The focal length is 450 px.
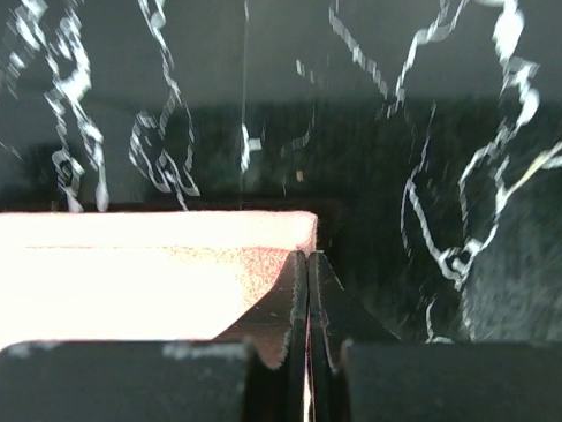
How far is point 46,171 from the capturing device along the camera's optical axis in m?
0.204

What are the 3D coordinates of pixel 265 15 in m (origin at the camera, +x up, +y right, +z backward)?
(0.074, -0.006, -0.169)

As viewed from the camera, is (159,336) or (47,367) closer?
(47,367)

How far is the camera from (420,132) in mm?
157

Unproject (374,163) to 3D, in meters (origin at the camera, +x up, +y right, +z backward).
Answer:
(0.018, 0.034, -0.163)

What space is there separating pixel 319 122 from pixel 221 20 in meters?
0.056

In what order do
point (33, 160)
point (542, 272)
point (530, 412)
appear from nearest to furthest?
point (530, 412), point (542, 272), point (33, 160)

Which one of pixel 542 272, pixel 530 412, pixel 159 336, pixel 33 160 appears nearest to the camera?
pixel 530 412

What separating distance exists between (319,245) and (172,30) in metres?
0.103

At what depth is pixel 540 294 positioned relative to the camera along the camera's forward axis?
0.494 ft

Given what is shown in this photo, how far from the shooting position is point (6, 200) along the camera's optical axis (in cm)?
21.1

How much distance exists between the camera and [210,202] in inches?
7.20

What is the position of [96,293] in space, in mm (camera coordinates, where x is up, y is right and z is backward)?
(-34, -75, -189)

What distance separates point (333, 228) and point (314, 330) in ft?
0.284

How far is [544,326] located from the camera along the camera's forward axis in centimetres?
15.1

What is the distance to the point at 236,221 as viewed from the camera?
173mm

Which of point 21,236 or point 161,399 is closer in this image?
point 161,399

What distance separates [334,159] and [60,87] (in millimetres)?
123

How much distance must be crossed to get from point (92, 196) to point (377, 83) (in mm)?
128

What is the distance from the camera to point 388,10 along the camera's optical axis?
0.513ft

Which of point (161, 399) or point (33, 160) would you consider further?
point (33, 160)

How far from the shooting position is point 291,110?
6.69 inches

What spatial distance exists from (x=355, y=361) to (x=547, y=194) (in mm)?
143
